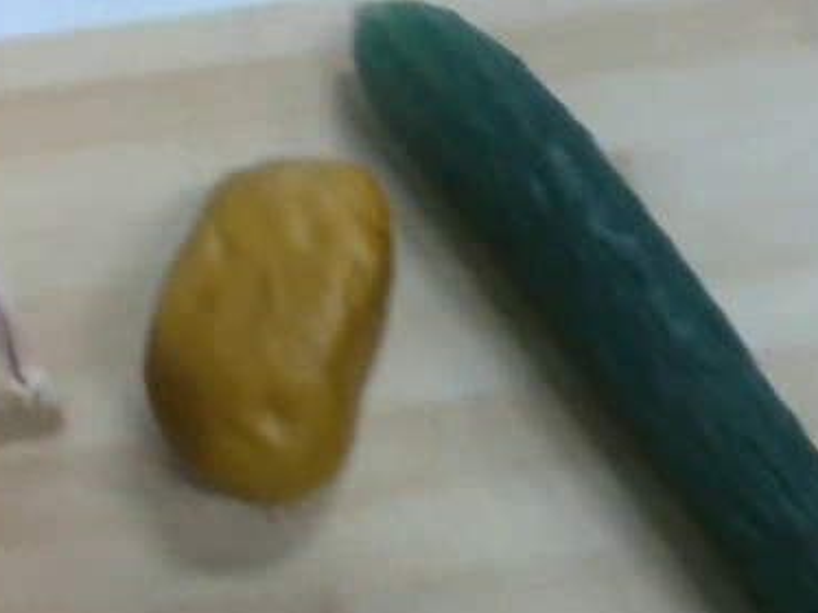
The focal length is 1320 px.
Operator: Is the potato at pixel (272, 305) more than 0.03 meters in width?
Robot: yes
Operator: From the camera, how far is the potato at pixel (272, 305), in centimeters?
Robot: Its depth is about 32 centimeters.
